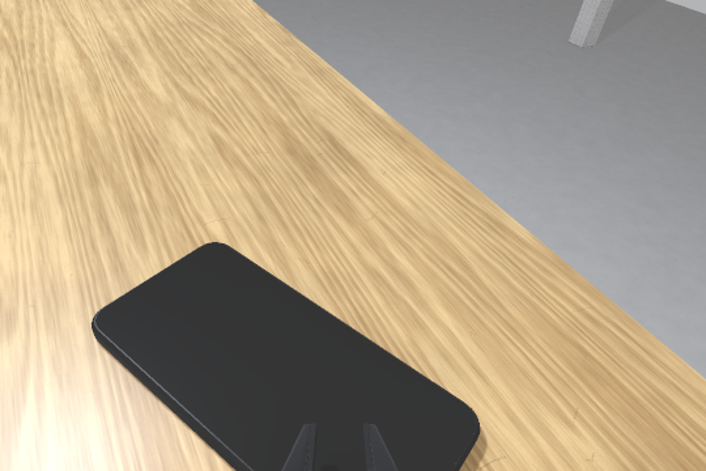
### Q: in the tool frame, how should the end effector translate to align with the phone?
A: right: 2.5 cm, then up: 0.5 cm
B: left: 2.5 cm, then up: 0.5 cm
B

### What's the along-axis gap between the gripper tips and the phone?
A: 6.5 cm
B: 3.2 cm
B

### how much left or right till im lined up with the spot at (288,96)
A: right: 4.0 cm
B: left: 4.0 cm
B

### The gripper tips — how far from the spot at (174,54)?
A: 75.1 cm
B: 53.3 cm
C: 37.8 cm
C

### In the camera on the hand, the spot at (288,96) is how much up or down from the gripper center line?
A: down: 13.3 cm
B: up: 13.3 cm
B

